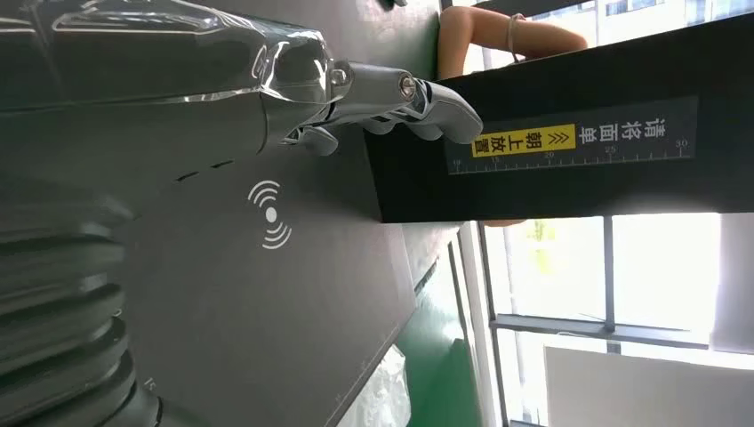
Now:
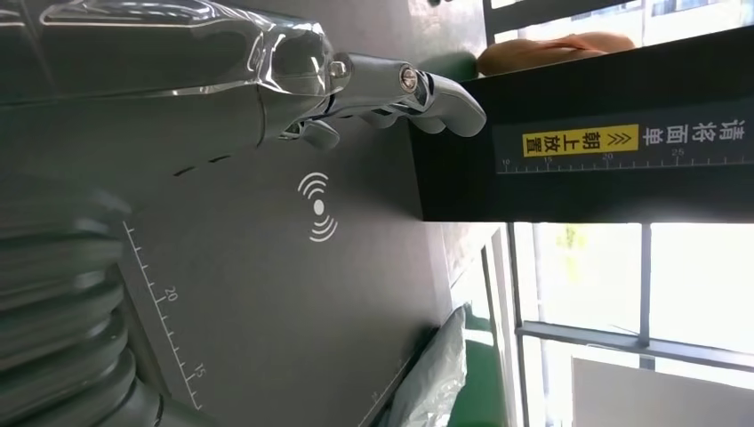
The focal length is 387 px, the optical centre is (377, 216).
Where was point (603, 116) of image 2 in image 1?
[544, 117]
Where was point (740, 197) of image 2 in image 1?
[665, 189]
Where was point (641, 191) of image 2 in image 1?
[581, 187]
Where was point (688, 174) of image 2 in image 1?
[621, 170]
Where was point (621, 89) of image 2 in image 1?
[557, 91]
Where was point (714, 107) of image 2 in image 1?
[639, 107]
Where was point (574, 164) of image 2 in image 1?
[520, 162]
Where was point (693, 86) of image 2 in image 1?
[619, 88]
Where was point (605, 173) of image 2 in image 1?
[548, 170]
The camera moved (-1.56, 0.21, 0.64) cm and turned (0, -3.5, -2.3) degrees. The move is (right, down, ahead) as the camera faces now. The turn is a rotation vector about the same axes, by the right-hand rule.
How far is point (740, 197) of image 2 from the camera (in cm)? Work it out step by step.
Match in image 1: (665, 189)
Lens distortion: small
Corrected for the turn = (665, 189) rotated by (0, 3.5, 2.3) degrees = (704, 200)
Shift in x = 704 - 740 = -36 px
Pixels from centre = 704 - 377 = 327 px
Depth = (focal length * move right - pixels from centre * move ahead) / shift = (387 * (-1.56) - 327 * 0.64) / (-36) = (-603.72 - 209.28) / (-36) = -813 / (-36) = 22.6 cm
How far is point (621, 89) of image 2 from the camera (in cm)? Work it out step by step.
Match in image 1: (557, 91)
Lens distortion: small
Corrected for the turn = (557, 91) rotated by (0, 3.5, 2.3) degrees = (592, 95)
Shift in x = 592 - 621 = -29 px
Pixels from centre = 592 - 377 = 215 px
Depth = (focal length * move right - pixels from centre * move ahead) / shift = (387 * (-1.56) - 215 * 0.64) / (-29) = (-603.72 - 137.6) / (-29) = -741.32 / (-29) = 25.6 cm
